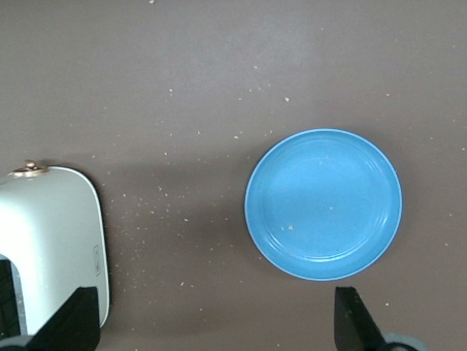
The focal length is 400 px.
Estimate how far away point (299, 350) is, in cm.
55.5
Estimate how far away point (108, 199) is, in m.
0.530
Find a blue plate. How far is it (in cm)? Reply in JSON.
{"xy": [324, 198], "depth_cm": 52.3}
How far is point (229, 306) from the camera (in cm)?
54.8
